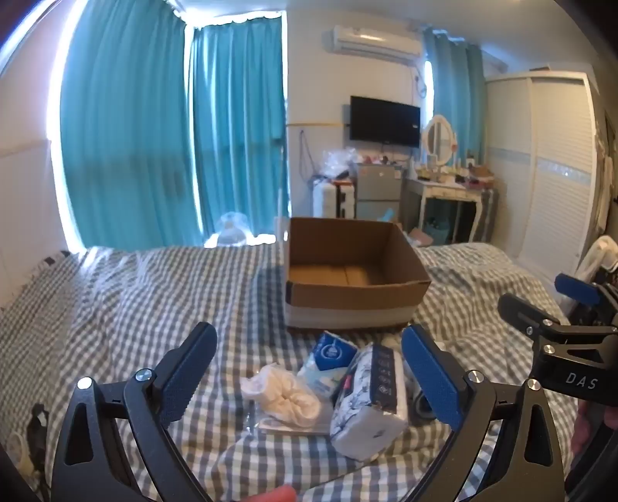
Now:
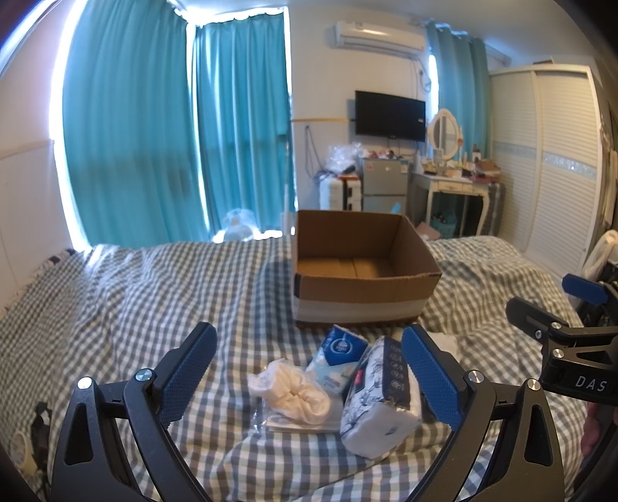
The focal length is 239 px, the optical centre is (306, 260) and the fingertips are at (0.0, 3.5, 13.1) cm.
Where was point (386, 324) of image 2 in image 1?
[376, 330]
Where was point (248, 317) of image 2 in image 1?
[241, 323]
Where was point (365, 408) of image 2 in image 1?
[353, 411]
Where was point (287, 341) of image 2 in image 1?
[279, 346]
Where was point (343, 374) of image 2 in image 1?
[333, 379]
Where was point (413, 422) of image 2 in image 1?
[401, 425]
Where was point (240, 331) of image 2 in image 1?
[233, 336]
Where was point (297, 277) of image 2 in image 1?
[289, 284]
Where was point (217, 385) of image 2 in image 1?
[211, 388]
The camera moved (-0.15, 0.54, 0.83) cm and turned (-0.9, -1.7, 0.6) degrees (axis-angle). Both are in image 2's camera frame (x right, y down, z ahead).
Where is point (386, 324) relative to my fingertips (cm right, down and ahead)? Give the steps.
In image 1: (376, 330)
Lens distortion: small
Corrected for the turn = (376, 330) rotated by (0.9, 1.7, -0.6) degrees = (384, 326)
Shift in x = 384 - 386 = -2 px, too small to triangulate
Estimated depth ≈ 35.3 cm
Right of the camera ≈ 12.5 cm
Down from the camera ≈ 10.1 cm
Offset = (right, down, depth) - fingertips = (12.5, 10.1, 35.3) - (0.0, 3.5, 13.1) = (12.5, 6.6, 22.2) cm
If I closed now, would that point be between the fingertips? no
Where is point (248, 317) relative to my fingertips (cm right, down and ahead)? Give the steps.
In image 1: (241, 323)
Lens distortion: small
Corrected for the turn = (241, 323) rotated by (0.9, 1.7, -0.6) degrees = (249, 319)
Shift in y = 319 - 317 = 2 px, too small to triangulate
Estimated depth ≈ 35.6 cm
Right of the camera ≈ -9.1 cm
Down from the camera ≈ 8.9 cm
Offset = (right, down, depth) - fingertips = (-9.1, 8.9, 35.6) - (0.0, 3.5, 13.1) = (-9.1, 5.4, 22.5) cm
If I closed now, would that point be between the fingertips? no
